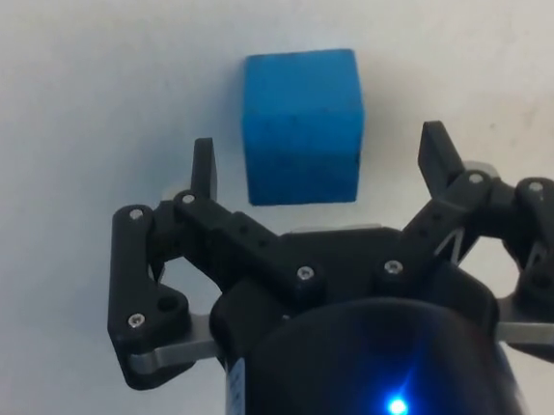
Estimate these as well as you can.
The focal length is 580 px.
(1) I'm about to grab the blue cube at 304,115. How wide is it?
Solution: 4.8 centimetres
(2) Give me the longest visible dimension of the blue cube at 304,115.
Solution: 6.8 centimetres
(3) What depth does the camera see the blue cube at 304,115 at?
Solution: 23.3 centimetres
